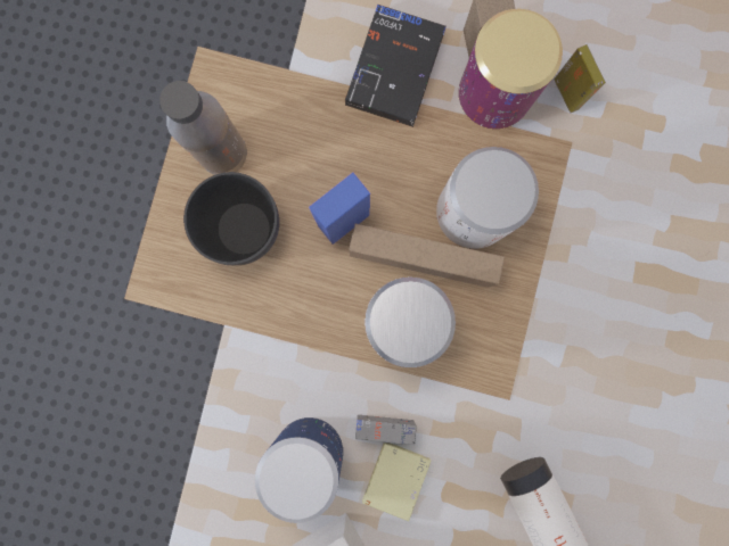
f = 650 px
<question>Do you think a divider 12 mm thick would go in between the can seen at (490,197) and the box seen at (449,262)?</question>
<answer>No</answer>
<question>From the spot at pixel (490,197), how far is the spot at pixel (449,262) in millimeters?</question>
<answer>78 mm</answer>
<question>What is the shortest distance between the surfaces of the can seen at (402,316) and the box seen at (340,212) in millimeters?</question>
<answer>66 mm</answer>
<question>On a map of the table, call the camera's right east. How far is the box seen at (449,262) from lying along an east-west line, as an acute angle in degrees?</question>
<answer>13 degrees</answer>
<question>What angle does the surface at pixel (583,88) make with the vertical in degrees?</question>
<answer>0 degrees</answer>
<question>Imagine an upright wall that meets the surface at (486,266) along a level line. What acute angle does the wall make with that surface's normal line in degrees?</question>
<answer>0 degrees</answer>
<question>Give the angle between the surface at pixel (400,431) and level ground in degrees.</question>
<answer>1 degree</answer>
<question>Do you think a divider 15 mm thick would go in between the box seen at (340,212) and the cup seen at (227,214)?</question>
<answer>Yes</answer>
